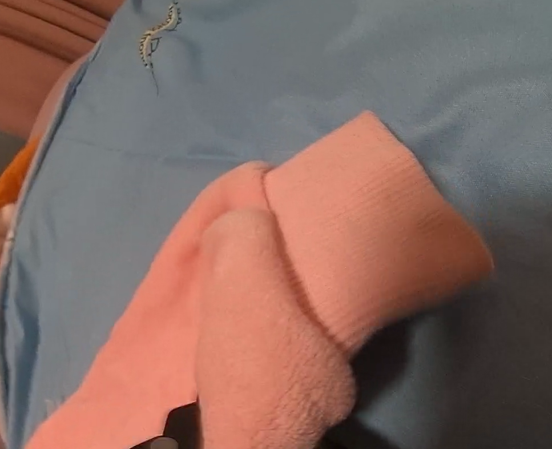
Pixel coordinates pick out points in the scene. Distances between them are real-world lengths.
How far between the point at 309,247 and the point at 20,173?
659 mm

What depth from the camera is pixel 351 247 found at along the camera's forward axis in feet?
0.293

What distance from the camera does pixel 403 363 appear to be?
0.309 ft

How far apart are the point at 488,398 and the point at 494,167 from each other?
0.067m

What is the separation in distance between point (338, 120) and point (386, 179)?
0.063 meters

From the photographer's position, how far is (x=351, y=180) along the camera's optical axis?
10.0 centimetres

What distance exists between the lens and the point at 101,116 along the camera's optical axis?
377 millimetres

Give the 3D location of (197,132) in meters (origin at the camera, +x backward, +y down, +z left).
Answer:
(-0.246, -0.068, 0.055)

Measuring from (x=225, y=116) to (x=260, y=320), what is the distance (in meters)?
0.173

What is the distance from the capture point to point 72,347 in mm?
292

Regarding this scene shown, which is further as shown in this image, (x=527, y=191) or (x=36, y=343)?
(x=36, y=343)

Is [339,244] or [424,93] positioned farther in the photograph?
[424,93]

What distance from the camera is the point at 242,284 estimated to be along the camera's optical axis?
87 mm

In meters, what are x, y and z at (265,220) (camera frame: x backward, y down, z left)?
(-0.102, -0.001, 0.003)

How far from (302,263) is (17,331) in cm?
46.1

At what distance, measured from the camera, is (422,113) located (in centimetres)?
11.9

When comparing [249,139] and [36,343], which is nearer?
[249,139]

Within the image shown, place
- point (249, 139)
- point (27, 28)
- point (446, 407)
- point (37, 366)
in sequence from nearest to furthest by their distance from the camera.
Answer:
point (446, 407), point (249, 139), point (37, 366), point (27, 28)

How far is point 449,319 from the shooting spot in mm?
91

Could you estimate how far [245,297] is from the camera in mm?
85

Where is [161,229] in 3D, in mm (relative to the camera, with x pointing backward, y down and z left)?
(-230, 2, 77)

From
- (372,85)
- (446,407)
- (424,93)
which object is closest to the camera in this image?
(446,407)
